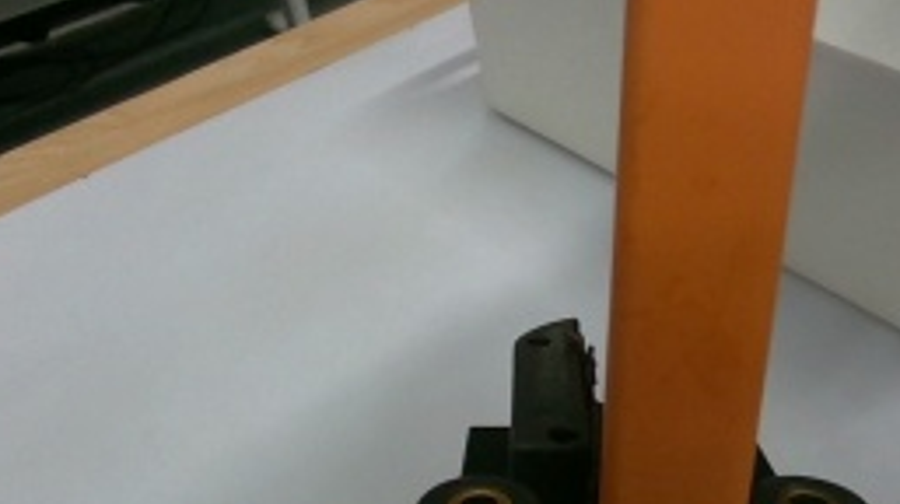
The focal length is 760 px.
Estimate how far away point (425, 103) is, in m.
0.391
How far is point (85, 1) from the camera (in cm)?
178.2
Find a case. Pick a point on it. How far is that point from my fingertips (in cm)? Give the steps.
Where the fingertips would meet: at (593, 411), depth ≈ 11.4 cm
Case: at (705, 204), depth ≈ 6.1 cm
Forward = object depth - fingertip depth = 6.1 - 11.4 = -5.3 cm
Right of the fingertips ≈ 0.5 cm
Down from the fingertips ≈ -2.0 cm
Straight-line distance = sqrt(forward^2 + right^2 + down^2) = sqrt((-5.3)^2 + 0.5^2 + (-2.0)^2) = 5.7 cm
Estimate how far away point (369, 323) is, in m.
0.290
